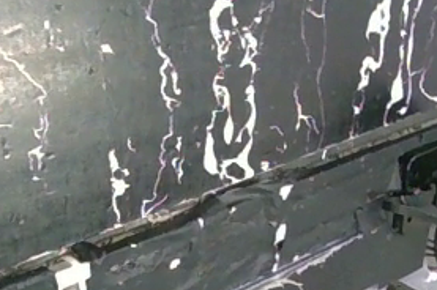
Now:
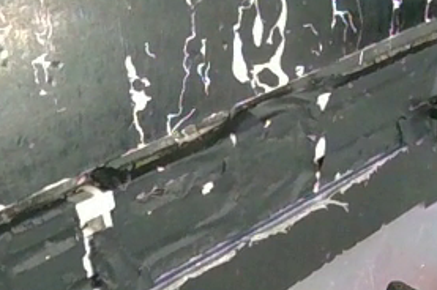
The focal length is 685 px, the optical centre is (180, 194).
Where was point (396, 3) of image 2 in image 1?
[357, 110]
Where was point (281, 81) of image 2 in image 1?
[247, 174]
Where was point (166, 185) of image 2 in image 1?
[137, 259]
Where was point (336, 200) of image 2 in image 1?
[293, 280]
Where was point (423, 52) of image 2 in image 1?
[382, 151]
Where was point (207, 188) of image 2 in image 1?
[174, 264]
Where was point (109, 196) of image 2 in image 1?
[86, 266]
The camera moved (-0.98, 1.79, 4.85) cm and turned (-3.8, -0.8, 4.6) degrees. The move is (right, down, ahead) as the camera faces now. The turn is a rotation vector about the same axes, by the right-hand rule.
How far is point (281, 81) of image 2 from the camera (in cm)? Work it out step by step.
In image 1: (247, 174)
Lens distortion: small
Corrected for the turn = (247, 174) rotated by (3.8, 0.8, -4.6) degrees = (253, 123)
Shift in y = 123 − 81 = 42 px
Pixels from centre = 123 − 194 = -71 px
Depth = (focal length × move down − pixels from centre × move ahead) / shift = (685 × 1.79 − (-71) × 4.85) / 42 = (1226.15 − (-344.35)) / 42 = 1570.5 / 42 = 37.4 cm
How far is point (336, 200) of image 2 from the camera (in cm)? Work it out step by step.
In image 1: (293, 280)
Lens distortion: small
Corrected for the turn = (293, 280) rotated by (3.8, 0.8, -4.6) degrees = (307, 225)
Shift in x = 307 − 336 = -29 px
Pixels from centre = 307 − 180 = 127 px
Depth = (focal length × move right − pixels from centre × move ahead) / shift = (685 × (-0.98) − 127 × 4.85) / (-29) = (-671.3 − 615.95) / (-29) = -1287.25 / (-29) = 44.4 cm
